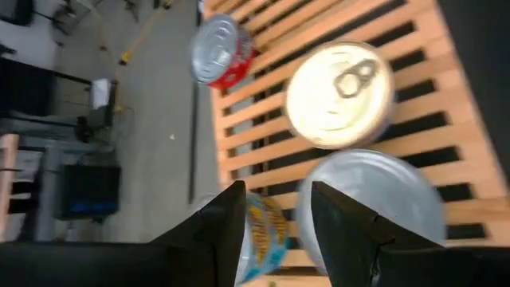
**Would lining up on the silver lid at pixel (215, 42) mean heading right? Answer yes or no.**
No.

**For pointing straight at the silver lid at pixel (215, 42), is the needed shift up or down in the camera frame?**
Up.

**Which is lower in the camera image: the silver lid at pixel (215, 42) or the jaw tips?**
The jaw tips.

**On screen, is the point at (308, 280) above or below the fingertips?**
Below.

